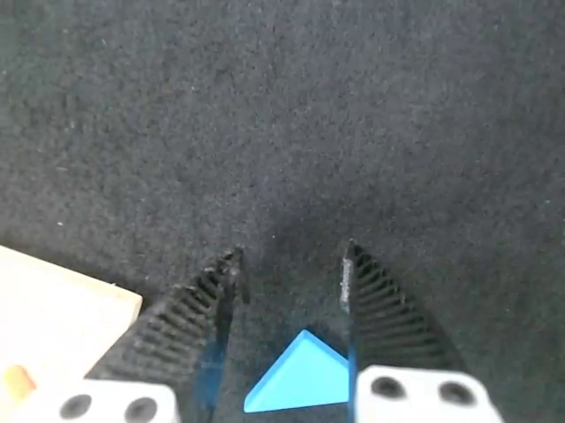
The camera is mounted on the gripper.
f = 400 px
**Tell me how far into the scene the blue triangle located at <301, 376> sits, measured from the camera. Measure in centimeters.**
13.5 cm

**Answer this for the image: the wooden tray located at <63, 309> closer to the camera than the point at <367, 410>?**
No

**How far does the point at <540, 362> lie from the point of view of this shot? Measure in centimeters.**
14.3 cm

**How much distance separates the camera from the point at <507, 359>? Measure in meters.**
0.142 m

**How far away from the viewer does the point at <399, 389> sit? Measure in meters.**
0.080 m

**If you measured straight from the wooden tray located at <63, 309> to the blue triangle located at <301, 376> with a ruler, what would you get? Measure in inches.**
3.3 in

